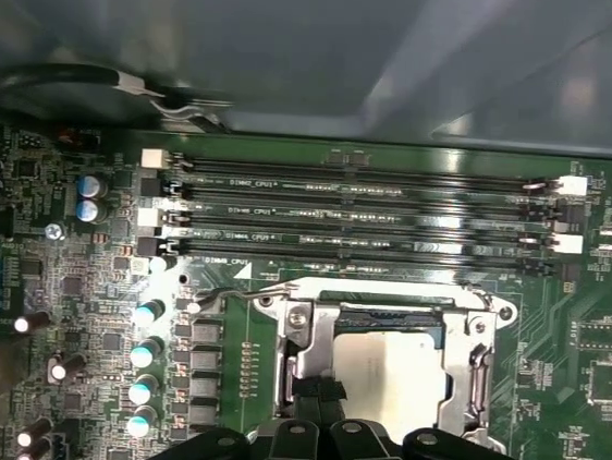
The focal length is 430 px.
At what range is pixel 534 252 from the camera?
16.6cm

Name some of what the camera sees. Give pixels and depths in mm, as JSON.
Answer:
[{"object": "cpu", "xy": [392, 385], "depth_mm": 164}]

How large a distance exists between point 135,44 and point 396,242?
0.373ft

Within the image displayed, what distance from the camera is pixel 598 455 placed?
6.98 inches

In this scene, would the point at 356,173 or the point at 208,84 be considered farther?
the point at 356,173

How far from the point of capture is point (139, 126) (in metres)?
0.161

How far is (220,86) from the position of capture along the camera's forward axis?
126 mm

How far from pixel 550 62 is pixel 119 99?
117 millimetres

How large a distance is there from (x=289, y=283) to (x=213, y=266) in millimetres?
30

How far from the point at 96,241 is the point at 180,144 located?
5.0 centimetres

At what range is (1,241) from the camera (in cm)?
16.2

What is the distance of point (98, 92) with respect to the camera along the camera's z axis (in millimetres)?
125

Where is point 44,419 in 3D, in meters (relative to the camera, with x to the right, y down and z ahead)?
(-0.103, 0.074, 0.163)

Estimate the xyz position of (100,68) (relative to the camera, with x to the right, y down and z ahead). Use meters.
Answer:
(-0.055, -0.043, 0.112)

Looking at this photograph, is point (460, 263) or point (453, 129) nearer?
point (453, 129)

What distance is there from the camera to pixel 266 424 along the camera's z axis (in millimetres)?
120

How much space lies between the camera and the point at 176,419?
0.546ft
